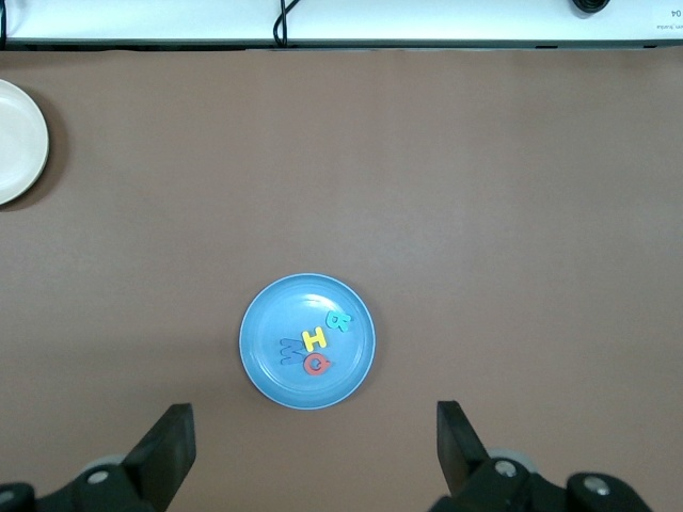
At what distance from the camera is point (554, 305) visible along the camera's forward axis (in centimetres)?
64.2

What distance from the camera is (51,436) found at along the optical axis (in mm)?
605

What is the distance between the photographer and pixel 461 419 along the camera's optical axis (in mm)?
131

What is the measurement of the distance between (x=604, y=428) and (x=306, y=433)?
1.511 feet

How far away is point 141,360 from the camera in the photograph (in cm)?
61.5

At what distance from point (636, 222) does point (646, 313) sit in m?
0.144

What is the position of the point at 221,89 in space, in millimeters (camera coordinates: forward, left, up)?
(642, 191, 264)

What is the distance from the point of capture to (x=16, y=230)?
61.9cm

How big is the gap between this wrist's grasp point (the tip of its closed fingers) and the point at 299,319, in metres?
0.462

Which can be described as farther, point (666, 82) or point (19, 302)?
point (666, 82)

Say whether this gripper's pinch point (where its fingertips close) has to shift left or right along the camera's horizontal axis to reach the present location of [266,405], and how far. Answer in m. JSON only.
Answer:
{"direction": "left", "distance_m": 0.106}

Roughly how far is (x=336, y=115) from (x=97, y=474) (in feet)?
2.010

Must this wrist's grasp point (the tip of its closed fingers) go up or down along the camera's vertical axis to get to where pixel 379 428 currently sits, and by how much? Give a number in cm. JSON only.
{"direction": "down", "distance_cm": 19.8}

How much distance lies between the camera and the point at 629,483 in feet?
2.072

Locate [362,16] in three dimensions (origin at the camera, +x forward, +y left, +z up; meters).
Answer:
(0.655, -0.030, 0.386)

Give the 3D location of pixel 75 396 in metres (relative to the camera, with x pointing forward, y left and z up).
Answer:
(0.609, 0.400, -0.206)

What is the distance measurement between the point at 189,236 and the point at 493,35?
0.578 meters

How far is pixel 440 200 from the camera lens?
0.645 m

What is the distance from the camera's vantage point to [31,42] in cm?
64.2

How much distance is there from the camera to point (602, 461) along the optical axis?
24.87 inches

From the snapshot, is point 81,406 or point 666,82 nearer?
point 81,406

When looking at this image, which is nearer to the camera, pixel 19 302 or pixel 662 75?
pixel 19 302

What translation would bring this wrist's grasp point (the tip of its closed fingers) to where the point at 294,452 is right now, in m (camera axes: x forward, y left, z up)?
(0.453, 0.064, -0.233)

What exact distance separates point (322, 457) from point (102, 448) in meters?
0.327

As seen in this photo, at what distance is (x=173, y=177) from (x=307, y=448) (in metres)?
0.460
